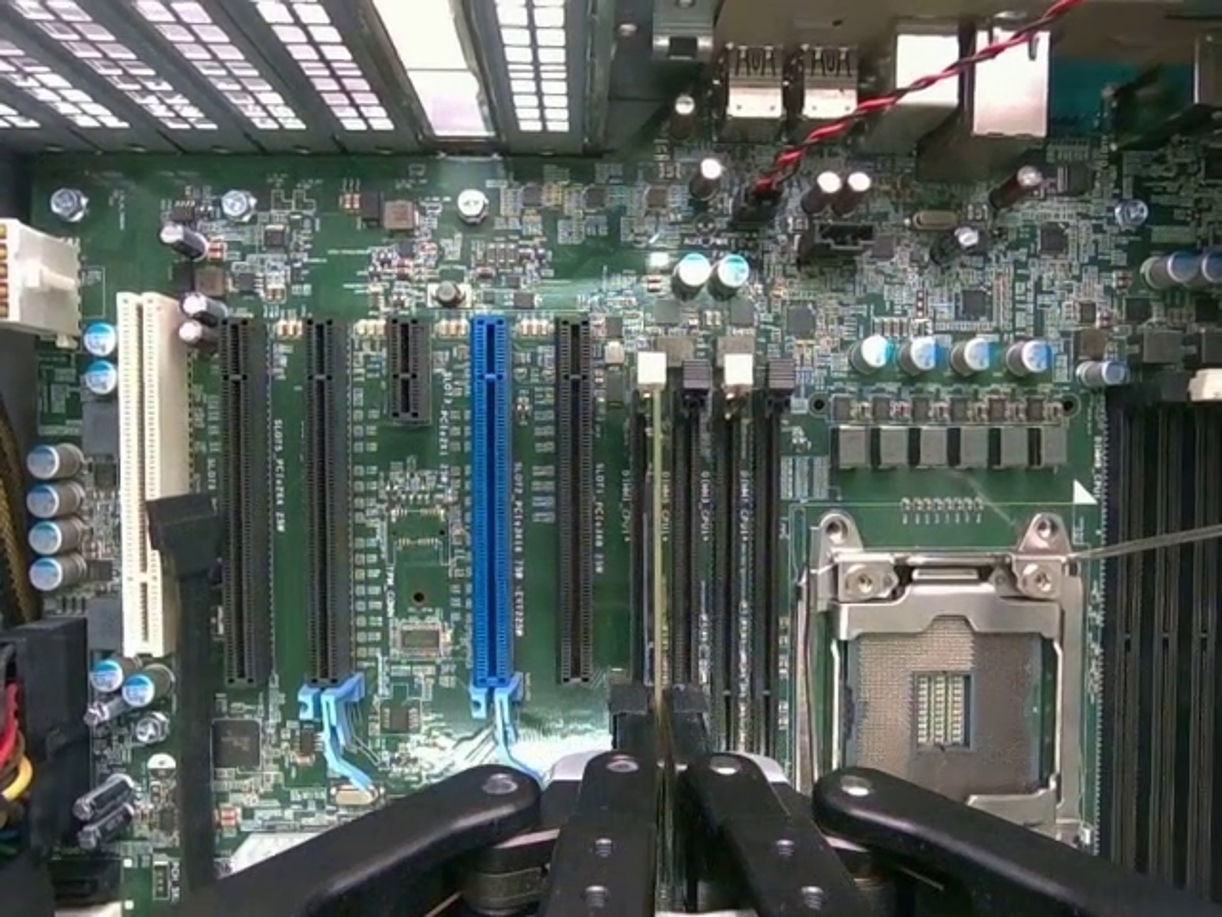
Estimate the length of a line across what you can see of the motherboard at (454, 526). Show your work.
True size ~ 26.4 cm
Endpoints: (84, 538), (1101, 506)
Apparent size = sqrt((1101 - 84)**2 + (538 - 506)**2) = 1018 px
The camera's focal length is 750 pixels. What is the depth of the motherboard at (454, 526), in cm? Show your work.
Distance from the camera = focal length * true size / apparent size = 750 * 26.4 / 1018 = 19.4 cm
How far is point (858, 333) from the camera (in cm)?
19.4
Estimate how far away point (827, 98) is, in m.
0.18
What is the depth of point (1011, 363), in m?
0.19
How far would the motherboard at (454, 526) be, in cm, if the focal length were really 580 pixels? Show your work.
Distance from the camera = focal length * true size / apparent size = 580 * 26.4 / 1018 = 15.0 cm
